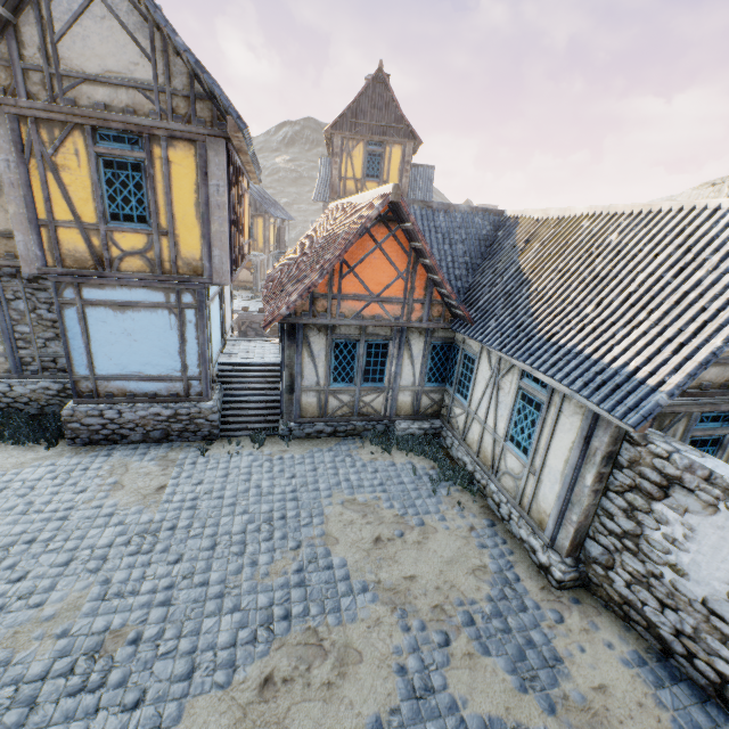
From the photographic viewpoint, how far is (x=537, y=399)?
696 cm

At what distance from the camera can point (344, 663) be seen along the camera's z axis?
491cm

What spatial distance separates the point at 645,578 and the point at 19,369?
14.1 metres

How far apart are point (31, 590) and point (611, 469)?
910 centimetres

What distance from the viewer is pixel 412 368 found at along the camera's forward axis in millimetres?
10125

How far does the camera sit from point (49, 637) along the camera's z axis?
488cm

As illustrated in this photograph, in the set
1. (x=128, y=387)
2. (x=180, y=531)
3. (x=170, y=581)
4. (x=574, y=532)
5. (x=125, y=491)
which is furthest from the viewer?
(x=128, y=387)

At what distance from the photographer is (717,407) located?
19.2 feet

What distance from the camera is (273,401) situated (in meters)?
10.5

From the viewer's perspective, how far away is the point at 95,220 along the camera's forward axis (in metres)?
7.56

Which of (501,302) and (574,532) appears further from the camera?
(501,302)

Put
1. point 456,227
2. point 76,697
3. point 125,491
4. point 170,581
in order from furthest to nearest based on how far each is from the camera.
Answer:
point 456,227, point 125,491, point 170,581, point 76,697

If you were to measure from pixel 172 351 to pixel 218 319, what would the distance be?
2.26m

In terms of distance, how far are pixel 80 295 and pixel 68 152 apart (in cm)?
278

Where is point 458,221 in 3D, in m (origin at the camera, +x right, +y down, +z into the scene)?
(2.78, -4.23, 10.78)

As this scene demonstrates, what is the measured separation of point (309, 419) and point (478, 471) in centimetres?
455

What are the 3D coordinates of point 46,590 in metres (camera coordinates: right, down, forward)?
(-4.76, 3.38, 5.45)

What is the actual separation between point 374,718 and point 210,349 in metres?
7.97

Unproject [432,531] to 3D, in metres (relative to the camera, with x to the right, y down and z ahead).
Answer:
(1.35, 3.33, 7.27)

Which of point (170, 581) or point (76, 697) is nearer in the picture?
point (76, 697)

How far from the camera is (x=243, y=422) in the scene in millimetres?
10008

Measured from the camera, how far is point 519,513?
24.1 feet

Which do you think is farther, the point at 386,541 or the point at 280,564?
the point at 386,541
